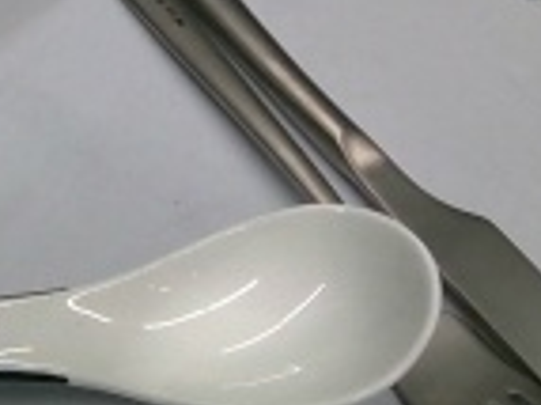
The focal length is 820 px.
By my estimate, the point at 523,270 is 18.5cm from the camera.
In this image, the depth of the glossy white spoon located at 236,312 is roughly 15.9cm.
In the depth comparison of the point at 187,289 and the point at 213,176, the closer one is the point at 187,289.
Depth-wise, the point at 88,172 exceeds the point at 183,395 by 4.1cm.
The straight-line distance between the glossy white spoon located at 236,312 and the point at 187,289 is 1.0cm.
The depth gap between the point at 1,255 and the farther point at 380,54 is 6.0cm.
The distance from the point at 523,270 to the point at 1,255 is 11.2cm.
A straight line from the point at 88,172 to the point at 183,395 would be 6.3cm long.
